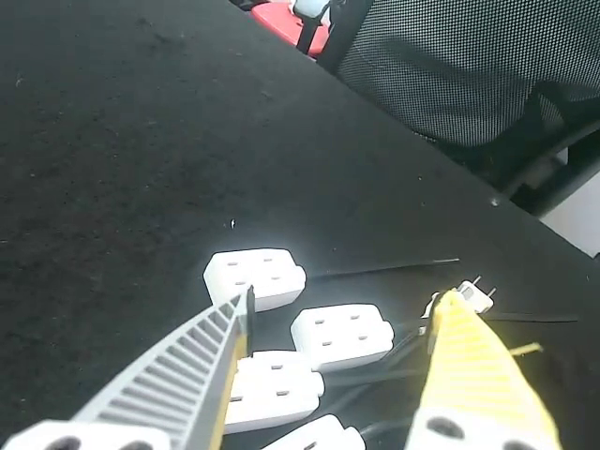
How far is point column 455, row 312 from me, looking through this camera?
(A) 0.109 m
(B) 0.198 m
A
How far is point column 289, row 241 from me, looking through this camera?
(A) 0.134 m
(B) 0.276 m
B
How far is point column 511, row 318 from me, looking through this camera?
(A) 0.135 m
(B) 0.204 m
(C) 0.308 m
C
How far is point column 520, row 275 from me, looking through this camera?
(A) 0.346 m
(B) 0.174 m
A
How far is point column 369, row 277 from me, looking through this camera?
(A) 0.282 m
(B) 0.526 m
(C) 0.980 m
A
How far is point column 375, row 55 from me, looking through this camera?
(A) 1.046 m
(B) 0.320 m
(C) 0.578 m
C
